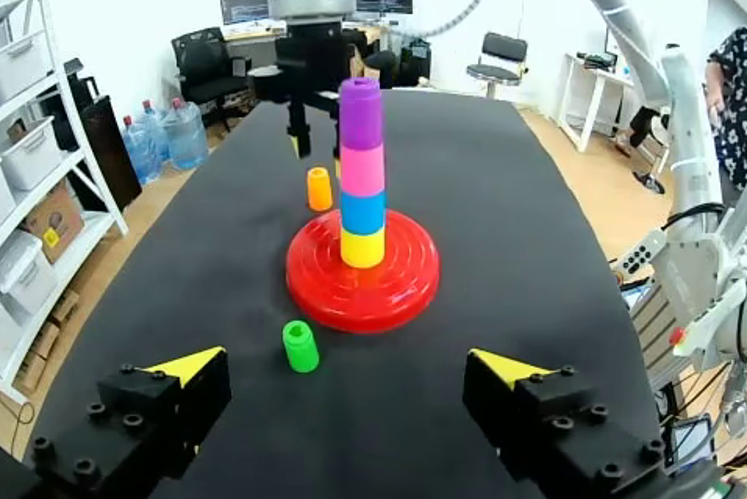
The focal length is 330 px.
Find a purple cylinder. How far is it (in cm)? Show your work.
Position in the image: (358, 93)
Endpoints: (339, 113), (382, 113)
Size in the image = 382 - 339 = 43 px
Actual size ≈ 3.3 cm
Distance from the camera = focal length · actual size / size in the image = 330 · 3.3 / 43 = 25.3 cm
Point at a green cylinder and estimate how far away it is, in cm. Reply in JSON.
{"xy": [296, 335], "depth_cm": 26.7}
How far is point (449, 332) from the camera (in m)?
0.309
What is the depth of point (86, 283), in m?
1.250
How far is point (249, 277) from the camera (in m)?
0.372
